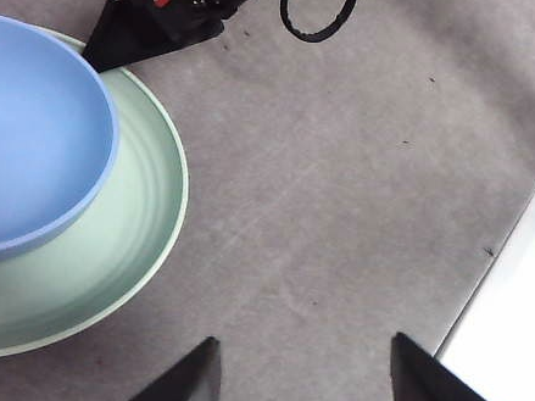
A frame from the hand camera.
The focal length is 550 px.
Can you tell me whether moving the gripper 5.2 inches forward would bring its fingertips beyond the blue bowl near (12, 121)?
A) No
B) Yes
A
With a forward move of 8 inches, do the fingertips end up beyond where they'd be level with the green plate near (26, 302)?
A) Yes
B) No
A
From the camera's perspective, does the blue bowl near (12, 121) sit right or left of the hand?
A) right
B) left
B
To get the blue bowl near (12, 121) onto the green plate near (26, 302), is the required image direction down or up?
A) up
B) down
B
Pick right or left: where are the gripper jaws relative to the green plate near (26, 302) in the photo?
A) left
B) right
B
